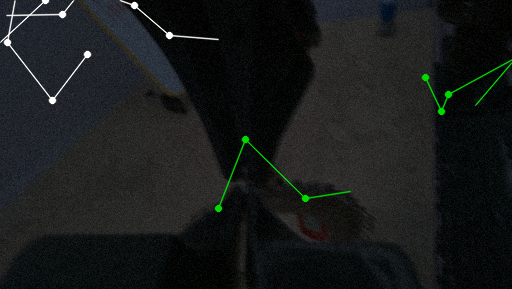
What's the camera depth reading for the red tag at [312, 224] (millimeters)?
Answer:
194 millimetres
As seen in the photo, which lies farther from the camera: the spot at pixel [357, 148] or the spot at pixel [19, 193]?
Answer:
the spot at pixel [19, 193]
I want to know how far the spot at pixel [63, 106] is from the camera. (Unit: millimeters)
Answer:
600 millimetres
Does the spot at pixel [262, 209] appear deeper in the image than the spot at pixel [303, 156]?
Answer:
no
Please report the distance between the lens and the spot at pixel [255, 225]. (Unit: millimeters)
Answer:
85 millimetres
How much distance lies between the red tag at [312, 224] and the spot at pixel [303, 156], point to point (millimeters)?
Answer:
179 millimetres
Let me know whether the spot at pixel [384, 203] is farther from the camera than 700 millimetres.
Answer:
no
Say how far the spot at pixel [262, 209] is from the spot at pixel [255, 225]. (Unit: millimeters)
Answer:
17 millimetres
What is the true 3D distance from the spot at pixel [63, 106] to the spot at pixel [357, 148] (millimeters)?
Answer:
650 millimetres
